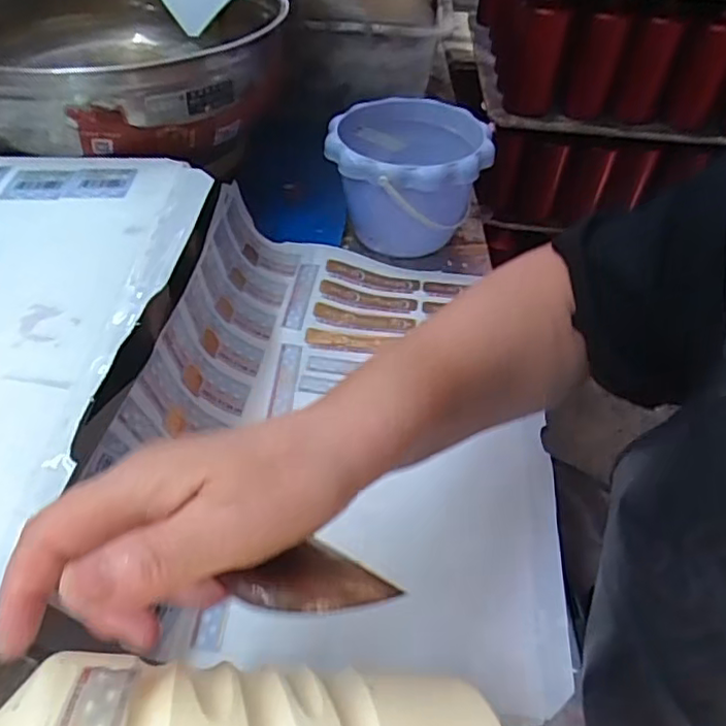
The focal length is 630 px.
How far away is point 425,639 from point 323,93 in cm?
69.0

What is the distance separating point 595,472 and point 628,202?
853 mm

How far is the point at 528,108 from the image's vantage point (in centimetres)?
117.6

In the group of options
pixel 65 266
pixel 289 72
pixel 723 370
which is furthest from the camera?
pixel 289 72

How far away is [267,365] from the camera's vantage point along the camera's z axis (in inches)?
20.63

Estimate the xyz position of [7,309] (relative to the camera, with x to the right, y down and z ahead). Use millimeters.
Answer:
(-212, -32, 377)

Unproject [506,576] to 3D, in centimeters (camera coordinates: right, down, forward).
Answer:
(9.2, 13.6, 40.2)

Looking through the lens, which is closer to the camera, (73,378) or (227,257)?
(73,378)

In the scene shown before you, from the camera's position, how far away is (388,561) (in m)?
0.40

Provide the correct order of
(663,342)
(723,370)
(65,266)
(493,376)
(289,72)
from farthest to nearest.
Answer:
(289,72) > (65,266) > (663,342) > (493,376) > (723,370)

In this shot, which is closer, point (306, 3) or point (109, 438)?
point (109, 438)

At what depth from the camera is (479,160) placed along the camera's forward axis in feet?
1.90

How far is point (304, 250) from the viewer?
61.5 centimetres

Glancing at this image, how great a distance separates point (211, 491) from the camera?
0.22 m

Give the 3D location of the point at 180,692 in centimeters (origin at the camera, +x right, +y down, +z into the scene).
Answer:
(-6.1, 11.1, 21.2)

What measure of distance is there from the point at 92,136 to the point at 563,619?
0.47 metres

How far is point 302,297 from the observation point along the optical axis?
0.58 m

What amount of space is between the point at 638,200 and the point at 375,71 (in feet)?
2.23

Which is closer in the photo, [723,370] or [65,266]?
[723,370]

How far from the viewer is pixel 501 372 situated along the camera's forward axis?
12.50 inches

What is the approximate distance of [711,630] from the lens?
0.24m

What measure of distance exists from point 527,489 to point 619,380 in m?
0.11

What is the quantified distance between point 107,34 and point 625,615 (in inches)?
28.29
